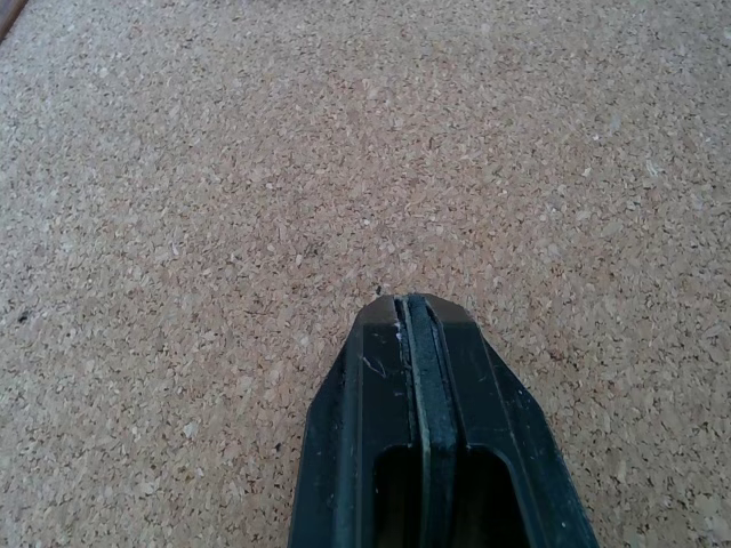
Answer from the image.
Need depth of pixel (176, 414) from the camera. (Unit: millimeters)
~102 millimeters
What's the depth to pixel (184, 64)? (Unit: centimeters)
~15.0 centimeters
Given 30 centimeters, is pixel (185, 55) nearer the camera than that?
yes
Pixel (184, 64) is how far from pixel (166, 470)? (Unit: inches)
~5.0 inches
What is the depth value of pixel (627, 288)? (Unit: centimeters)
~10.4 centimeters
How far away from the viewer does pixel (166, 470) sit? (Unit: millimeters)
~97 millimeters
